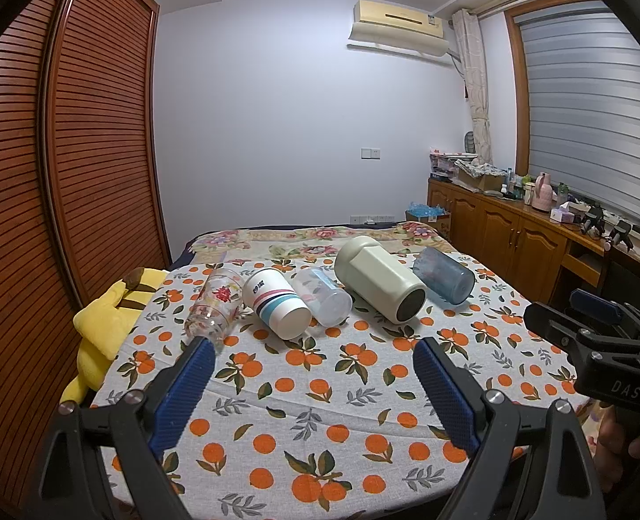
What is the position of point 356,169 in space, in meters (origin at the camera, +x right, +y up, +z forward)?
(0.315, 0.787, 2.262)

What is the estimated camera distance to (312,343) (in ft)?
1.092

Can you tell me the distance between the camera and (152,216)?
1.141 metres

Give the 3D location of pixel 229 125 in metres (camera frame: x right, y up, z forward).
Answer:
(-0.734, 1.105, 1.941)

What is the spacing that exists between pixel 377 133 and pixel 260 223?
4.261 feet

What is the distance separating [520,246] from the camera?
1322 mm

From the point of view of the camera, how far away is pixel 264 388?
0.262 m

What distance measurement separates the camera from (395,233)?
60.35 inches

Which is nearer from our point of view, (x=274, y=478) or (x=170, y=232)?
(x=274, y=478)

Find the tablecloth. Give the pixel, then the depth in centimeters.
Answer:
[318, 396], 25.5 centimeters

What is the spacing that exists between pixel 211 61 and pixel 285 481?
2526 mm

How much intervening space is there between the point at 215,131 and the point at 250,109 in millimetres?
338

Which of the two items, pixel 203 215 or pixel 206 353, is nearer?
pixel 206 353

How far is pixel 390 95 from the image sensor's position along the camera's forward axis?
202.1cm

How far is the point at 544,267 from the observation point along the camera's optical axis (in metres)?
1.134

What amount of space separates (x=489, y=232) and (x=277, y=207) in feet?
5.562

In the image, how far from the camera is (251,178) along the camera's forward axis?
7.056 ft

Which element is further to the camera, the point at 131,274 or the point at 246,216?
the point at 246,216
